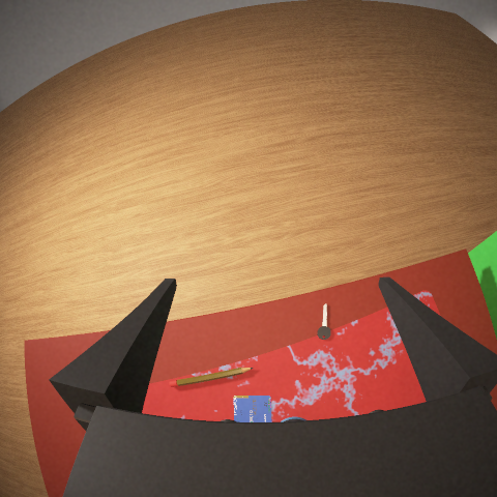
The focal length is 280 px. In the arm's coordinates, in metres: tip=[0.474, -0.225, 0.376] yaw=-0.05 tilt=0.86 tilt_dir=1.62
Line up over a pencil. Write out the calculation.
Pencil: at (209, 377)
Where the gripper would land if it went straight down: (287, 334)
Offset right in the picture ≈ -0.113 m
Offset up in the picture ≈ -0.065 m
Picture right, in the arm's axes = (cos(yaw), sin(yaw)) = (cos(-0.05), sin(-0.05)) = (0.999, -0.050)
Picture up, in the arm's axes = (-sin(yaw), cos(yaw)) = (0.050, 0.999)
Move = offset right · picture right + offset up · picture up = -0.113 · (0.999, -0.050) + (-0.065) · (0.050, 0.999) = (-0.116, -0.059) m
Goal = tip + move = (0.474, -0.225) + (-0.116, -0.059) = (0.358, -0.284) m
Distance to move = √((-0.116)² + (-0.059)²) = 0.130 m
Already lined up (within 0.02 m)? 0.130 ≥ 0.02, so no
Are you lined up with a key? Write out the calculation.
Key: at (324, 328)
Where the gripper would land if it went straight down: (287, 334)
Offset right in the picture ≈ 0.054 m
Offset up in the picture ≈ 0.006 m
Picture right, in the arm's axes = (cos(yaw), sin(yaw)) = (cos(-0.05), sin(-0.05)) = (0.999, -0.050)
Picture up, in the arm's axes = (-sin(yaw), cos(yaw)) = (0.050, 0.999)
Move = offset right · picture right + offset up · picture up = 0.054 · (0.999, -0.050) + 0.006 · (0.050, 0.999) = (0.054, 0.003) m
Goal = tip + move = (0.474, -0.225) + (0.054, 0.003) = (0.528, -0.222) m
Distance to move = √(0.054² + 0.003²) = 0.054 m
Lined up (within 0.02 m)? 0.054 ≥ 0.02, so no
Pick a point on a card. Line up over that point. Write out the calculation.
Card: at (253, 408)
Where the gripper would land if it went straight down: (287, 334)
Offset right in the picture ≈ -0.051 m
Offset up in the picture ≈ -0.110 m
Picture right, in the arm's axes = (cos(yaw), sin(yaw)) = (cos(-0.05), sin(-0.05)) = (0.999, -0.050)
Picture up, in the arm's axes = (-sin(yaw), cos(yaw)) = (0.050, 0.999)
Move = offset right · picture right + offset up · picture up = -0.051 · (0.999, -0.050) + (-0.110) · (0.050, 0.999) = (-0.056, -0.107) m
Goal = tip + move = (0.474, -0.225) + (-0.056, -0.107) = (0.418, -0.332) m
Distance to move = √((-0.056)² + (-0.107)²) = 0.121 m
Already lined up (within 0.02 m)? 0.121 ≥ 0.02, so no
